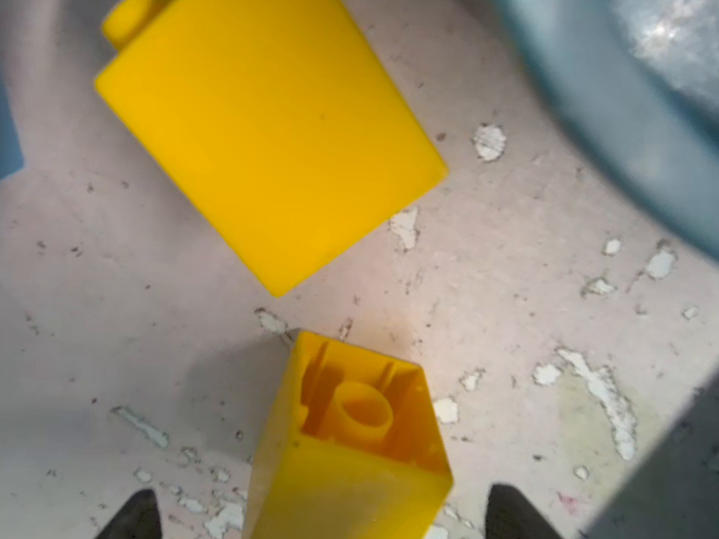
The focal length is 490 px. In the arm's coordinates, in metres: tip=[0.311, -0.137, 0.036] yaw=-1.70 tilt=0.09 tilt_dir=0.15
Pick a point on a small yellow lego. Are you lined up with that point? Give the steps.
Small yellow lego: pixel (344, 469)
Spot straight below the gripper: (318, 509)
Error right in the image ~ 0.005 m
Error up in the image ~ 0.010 m
Image right, in the arm's axes = (cos(yaw), sin(yaw)) = (cos(-1.70), sin(-1.70)) = (-0.129, -0.992)
Image up, in the arm's axes = (-sin(yaw), cos(yaw)) = (0.992, -0.129)
Move = error right * image right + error up * image up = 0.005 * (-0.129, -0.992) + 0.010 * (0.992, -0.129) = (0.009, -0.006) m
Goal = tip + move = (0.311, -0.137) + (0.009, -0.006) = (0.320, -0.143) m
Distance to move = sqrt(0.009**2 + (-0.006)**2) = 0.011 m
Lined up (within 0.02 m)? 0.011 < 0.02, so yes
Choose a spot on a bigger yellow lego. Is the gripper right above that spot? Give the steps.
Bigger yellow lego: pixel (269, 103)
Spot straight below the gripper: (318, 509)
Error right in the image ~ -0.006 m
Error up in the image ~ 0.072 m
Image right, in the arm's axes = (cos(yaw), sin(yaw)) = (cos(-1.70), sin(-1.70)) = (-0.129, -0.992)
Image up, in the arm's axes = (-sin(yaw), cos(yaw)) = (0.992, -0.129)
Move = error right * image right + error up * image up = -0.006 * (-0.129, -0.992) + 0.072 * (0.992, -0.129) = (0.072, -0.003) m
Goal = tip + move = (0.311, -0.137) + (0.072, -0.003) = (0.383, -0.140) m
Distance to move = sqrt(0.072**2 + (-0.003)**2) = 0.072 m
Lined up (within 0.02 m)? 0.072 >= 0.02, so no
